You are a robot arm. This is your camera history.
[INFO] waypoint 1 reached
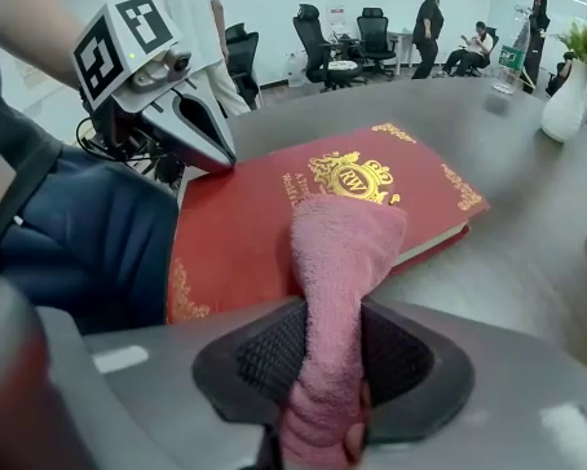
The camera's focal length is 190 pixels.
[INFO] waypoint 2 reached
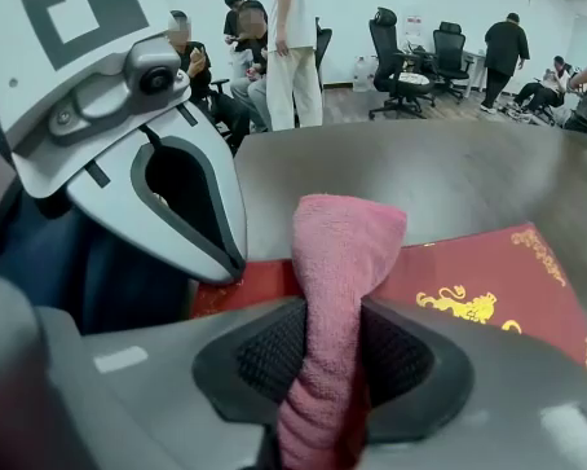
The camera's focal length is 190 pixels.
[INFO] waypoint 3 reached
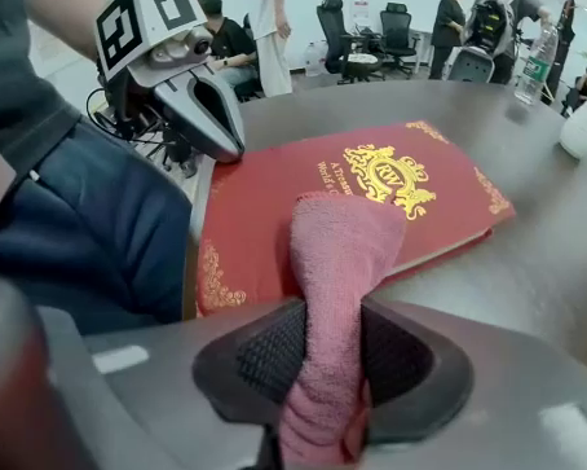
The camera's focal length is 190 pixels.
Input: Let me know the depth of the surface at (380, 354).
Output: 8.2 centimetres.
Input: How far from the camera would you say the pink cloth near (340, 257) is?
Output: 10.4 centimetres.
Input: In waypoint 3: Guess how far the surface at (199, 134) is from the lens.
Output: 16.2 centimetres.
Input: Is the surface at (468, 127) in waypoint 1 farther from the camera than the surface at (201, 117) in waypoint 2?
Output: Yes.
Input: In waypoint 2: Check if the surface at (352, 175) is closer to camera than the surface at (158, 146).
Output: No.
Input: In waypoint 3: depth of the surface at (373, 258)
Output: 10.4 centimetres.
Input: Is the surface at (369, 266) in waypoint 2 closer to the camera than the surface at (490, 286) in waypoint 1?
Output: Yes.
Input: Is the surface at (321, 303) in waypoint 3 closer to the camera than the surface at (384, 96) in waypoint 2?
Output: Yes.
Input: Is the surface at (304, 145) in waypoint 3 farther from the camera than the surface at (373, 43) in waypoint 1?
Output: No.
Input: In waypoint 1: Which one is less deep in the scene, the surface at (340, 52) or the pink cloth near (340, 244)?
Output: The pink cloth near (340, 244).
